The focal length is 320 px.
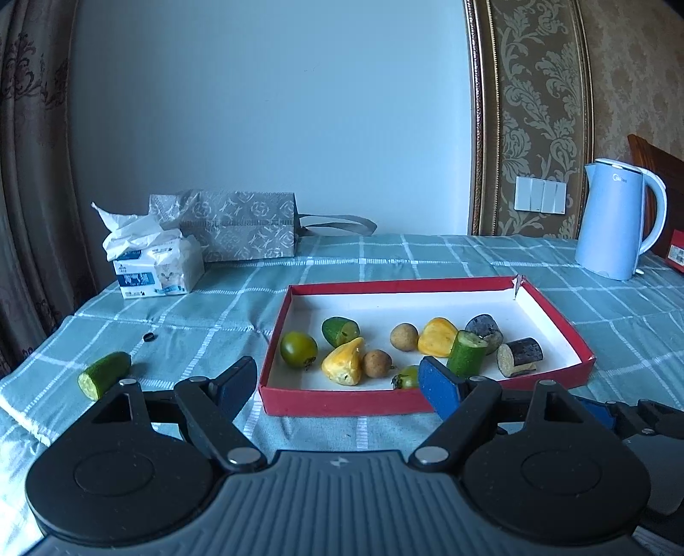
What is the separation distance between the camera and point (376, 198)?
0.820 m

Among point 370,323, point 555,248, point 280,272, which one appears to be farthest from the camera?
point 555,248

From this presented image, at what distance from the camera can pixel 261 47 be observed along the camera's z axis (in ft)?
2.158

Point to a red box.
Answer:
(676, 252)

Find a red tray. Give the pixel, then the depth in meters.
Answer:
[342,404], 0.238 meters

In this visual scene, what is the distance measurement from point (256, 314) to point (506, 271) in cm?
41.7

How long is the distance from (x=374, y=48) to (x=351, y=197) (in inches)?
16.36

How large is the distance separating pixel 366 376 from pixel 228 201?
41.2 cm

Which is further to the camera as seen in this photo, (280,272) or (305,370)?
(280,272)

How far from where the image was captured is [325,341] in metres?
0.342

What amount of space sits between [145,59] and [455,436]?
110.6 cm

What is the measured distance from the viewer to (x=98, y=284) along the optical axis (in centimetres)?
94.1

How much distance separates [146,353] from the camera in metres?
0.321

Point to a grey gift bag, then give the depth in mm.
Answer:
(244, 231), 559 mm

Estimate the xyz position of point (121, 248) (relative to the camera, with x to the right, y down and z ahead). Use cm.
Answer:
(-34.7, -5.9, 42.4)

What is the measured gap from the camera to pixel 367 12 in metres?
0.605

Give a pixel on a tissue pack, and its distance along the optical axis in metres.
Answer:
(154, 265), 0.429 metres

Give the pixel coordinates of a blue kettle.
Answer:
(611, 222)

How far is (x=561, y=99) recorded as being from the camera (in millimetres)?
603

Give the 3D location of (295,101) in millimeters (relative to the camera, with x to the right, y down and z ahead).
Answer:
(-112, -472, 723)

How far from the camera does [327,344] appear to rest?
33.7cm

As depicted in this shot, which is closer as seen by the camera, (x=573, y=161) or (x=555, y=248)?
(x=555, y=248)
